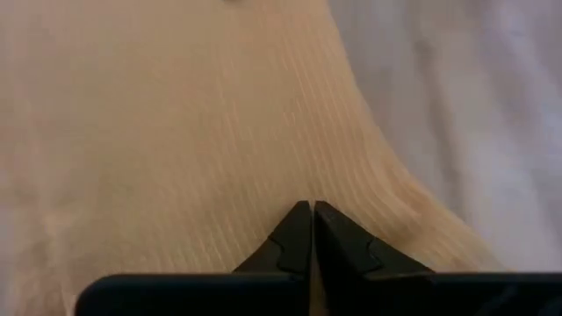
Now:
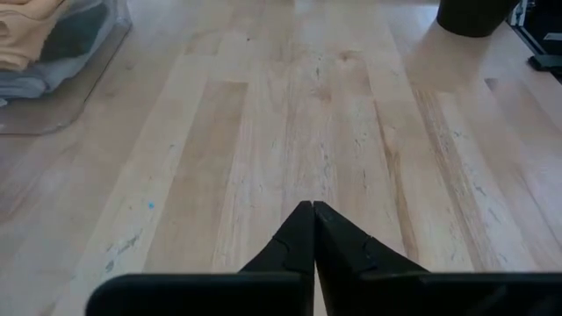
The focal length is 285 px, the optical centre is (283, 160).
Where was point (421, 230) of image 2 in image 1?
[461, 144]
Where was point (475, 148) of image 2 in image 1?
[536, 43]
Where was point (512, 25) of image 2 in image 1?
out of view
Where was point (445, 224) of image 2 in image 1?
[495, 138]
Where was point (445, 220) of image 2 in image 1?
[495, 133]
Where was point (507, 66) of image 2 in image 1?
out of view
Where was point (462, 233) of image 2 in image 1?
[518, 153]
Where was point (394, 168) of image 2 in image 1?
[425, 59]
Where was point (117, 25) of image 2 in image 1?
out of view
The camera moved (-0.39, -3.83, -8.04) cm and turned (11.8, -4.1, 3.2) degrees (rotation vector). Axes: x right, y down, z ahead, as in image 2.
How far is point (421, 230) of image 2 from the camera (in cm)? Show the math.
Same point in image 1: (461, 144)
Lens distortion: small
Corrected for the turn = (461, 144) rotated by (-11.8, 4.1, -3.2) degrees = (492, 193)
Parallax in x = 492 − 421 = 71 px
Pixels from centre = 492 − 283 = 209 px
Depth = (focal length × move right − pixels from centre × move ahead) / parallax = (285 × (-0.39) − 209 × (-8.04)) / 71 = (-111.15 − (-1680.36)) / 71 = 1569.21 / 71 = 22.1 cm
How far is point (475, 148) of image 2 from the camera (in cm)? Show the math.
Same point in image 1: (536, 43)
Lens distortion: small
Corrected for the turn = (536, 43) rotated by (-11.8, 4.1, -3.2) degrees = (550, 88)
Parallax in x = 550 − 475 = 75 px
Pixels from centre = 550 − 283 = 267 px
Depth = (focal length × move right − pixels from centre × move ahead) / parallax = (285 × (-0.39) − 267 × (-8.04)) / 75 = (-111.15 − (-2146.68)) / 75 = 2035.53 / 75 = 27.1 cm
